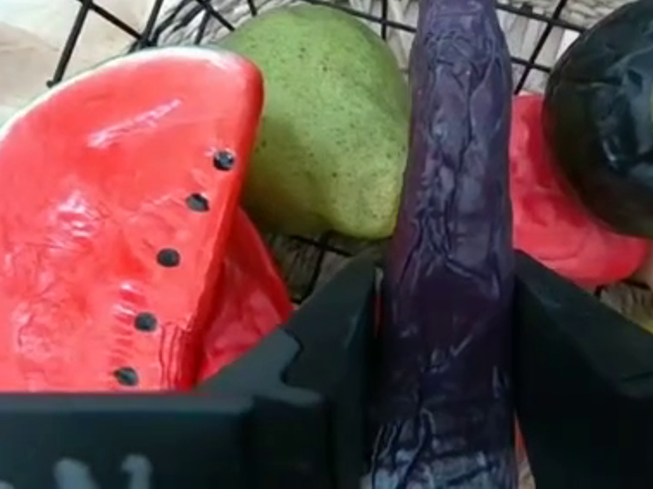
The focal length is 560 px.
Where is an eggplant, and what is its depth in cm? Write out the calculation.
Position in the image: (624, 169)
Edges: (621, 8), (637, 235)
Span in pixels = √((637 − 621)² + (235 − 8)²) = 228 px
Physical span ≈ 5.8 cm
Depth = focal length × physical span / span in pixels = 560 × 5.8 / 228 = 14.2 cm
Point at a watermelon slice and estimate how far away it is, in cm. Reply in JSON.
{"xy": [97, 279], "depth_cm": 12.5}
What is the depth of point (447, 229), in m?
0.087
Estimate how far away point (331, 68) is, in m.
0.168
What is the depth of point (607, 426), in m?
0.063
